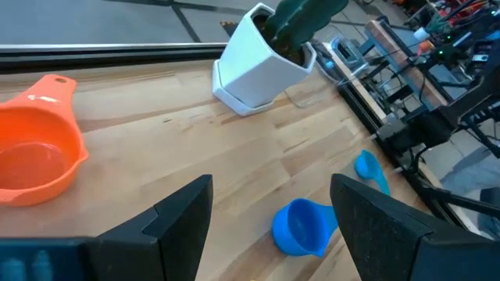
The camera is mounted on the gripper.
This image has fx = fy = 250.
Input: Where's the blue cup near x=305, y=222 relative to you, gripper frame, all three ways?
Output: 0.071m to the right, 0.193m down and 0.229m forward to get there.
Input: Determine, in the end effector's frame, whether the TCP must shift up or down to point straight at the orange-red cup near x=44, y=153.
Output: In the end effector's frame, the vertical direction toward the orange-red cup near x=44, y=153 is down.
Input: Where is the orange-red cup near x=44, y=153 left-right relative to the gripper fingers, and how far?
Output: 0.230m to the left.
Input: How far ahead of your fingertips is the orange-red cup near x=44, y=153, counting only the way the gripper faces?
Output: 0.147m more.
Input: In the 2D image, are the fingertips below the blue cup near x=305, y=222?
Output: No.
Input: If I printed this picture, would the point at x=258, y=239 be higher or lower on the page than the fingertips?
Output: In the picture, the point at x=258, y=239 appears lower than the fingertips.
